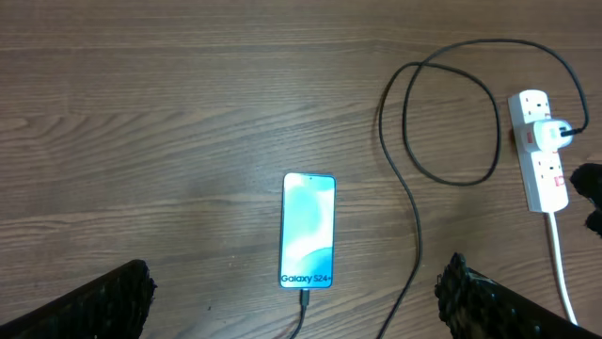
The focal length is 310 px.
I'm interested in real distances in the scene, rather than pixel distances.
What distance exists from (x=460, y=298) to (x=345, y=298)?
38.2 centimetres

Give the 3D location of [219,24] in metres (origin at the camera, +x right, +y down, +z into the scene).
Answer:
(-0.119, -0.211, 0.440)

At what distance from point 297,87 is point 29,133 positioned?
35.0cm

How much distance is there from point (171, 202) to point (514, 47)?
63.4cm

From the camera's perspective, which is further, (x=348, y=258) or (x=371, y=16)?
(x=371, y=16)

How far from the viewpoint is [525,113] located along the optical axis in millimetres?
508

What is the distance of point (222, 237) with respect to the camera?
1.355 feet

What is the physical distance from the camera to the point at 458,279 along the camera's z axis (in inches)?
3.63

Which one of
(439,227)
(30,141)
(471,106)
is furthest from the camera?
(471,106)

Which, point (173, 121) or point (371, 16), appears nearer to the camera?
point (173, 121)

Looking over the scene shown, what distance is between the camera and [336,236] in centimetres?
44.6

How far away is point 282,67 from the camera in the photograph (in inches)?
17.85

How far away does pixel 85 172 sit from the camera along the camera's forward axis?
0.385 m

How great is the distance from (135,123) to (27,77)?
0.456ft

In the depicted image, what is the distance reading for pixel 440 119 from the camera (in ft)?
1.647

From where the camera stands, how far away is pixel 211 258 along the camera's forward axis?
0.407 meters

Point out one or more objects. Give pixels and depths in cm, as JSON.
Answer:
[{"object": "socket", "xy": [546, 174], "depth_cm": 50.5}]

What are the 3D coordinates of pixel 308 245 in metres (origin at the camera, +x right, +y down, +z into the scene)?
(0.010, 0.106, 0.430)
